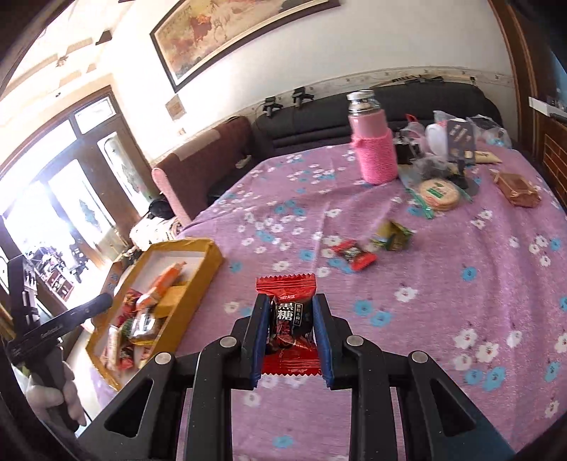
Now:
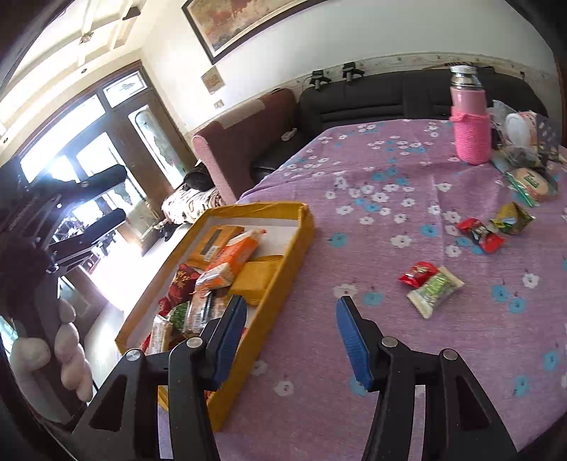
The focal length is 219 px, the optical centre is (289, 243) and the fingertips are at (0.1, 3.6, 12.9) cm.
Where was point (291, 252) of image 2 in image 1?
[194, 279]
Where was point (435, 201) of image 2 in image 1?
[320, 228]
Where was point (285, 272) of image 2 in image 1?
[188, 294]
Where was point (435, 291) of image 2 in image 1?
[288, 307]
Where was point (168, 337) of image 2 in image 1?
[120, 342]
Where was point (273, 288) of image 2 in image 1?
[178, 306]
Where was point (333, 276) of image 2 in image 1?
[226, 295]
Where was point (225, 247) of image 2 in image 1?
[159, 275]
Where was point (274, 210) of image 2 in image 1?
[194, 245]
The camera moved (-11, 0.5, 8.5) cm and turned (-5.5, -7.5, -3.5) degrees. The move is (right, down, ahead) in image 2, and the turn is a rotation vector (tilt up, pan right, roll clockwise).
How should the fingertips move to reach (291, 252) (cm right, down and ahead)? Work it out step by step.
Match in image 1: (194, 279)
Lens distortion: too large to triangulate
Depth: about 25.7 cm
Right of the camera = (x - centre x) * depth / focal length = (291 - 289) * 25.7 / 219 = 0.2 cm
Down from the camera = (y - centre y) * depth / focal length = (252 - 243) * 25.7 / 219 = 1.1 cm
Offset = (right, down, depth) - fingertips = (0.2, 1.1, 25.7) - (0.1, 3.6, 12.9) = (0.1, -2.5, 12.8) cm
Would the fingertips close on that exact spot? no
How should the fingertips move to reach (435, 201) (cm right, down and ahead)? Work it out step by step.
Match in image 1: (320, 228)
Lens distortion: too large to triangulate
Depth: about 25.8 cm
Right of the camera: about 21.0 cm
Down from the camera: about -6.1 cm
Offset = (right, down, depth) - fingertips = (21.0, -6.1, 25.8) - (0.1, 3.6, 12.9) = (20.9, -9.7, 12.9) cm
Would the fingertips close on that exact spot? no
